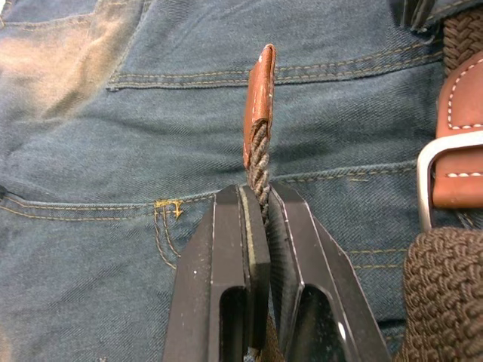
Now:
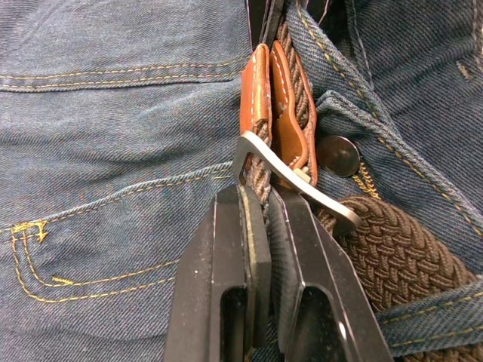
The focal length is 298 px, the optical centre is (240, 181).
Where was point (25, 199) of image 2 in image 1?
[164, 179]
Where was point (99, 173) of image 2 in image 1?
[231, 165]
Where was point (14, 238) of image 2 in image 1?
[156, 212]
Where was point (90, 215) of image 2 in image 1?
hidden
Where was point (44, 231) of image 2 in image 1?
[179, 210]
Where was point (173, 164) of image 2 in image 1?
[303, 161]
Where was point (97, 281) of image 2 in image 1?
hidden
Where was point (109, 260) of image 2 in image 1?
hidden
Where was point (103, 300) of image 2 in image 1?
hidden
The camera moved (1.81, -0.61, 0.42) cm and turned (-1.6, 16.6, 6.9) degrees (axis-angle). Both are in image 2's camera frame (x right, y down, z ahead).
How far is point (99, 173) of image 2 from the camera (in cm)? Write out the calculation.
Match in image 1: (231, 165)
Lens distortion: small
Without the rotation = (231, 165) rotated by (1.6, -16.6, -6.9) degrees = (139, 162)
Parallax in x = 139 − 99 = 40 px
Pixels from centre = 139 − 240 = -101 px
Depth = (focal length × move right − pixels from centre × move ahead) ÷ parallax = (298 × 1.81 − (-101) × 0.42) ÷ 40 = (539.38 − (-42.42)) ÷ 40 = 581.8 ÷ 40 = 14.5 cm
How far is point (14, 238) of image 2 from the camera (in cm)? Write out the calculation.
Match in image 1: (156, 212)
Lens distortion: small
Without the rotation = (156, 212) rotated by (1.6, -16.6, -6.9) degrees = (57, 224)
Parallax in x = 57 − 14 = 43 px
Pixels from centre = 57 − 240 = -183 px
Depth = (focal length × move right − pixels from centre × move ahead) ÷ parallax = (298 × 1.81 − (-183) × 0.42) ÷ 43 = (539.38 − (-76.86)) ÷ 43 = 616.24 ÷ 43 = 14.3 cm
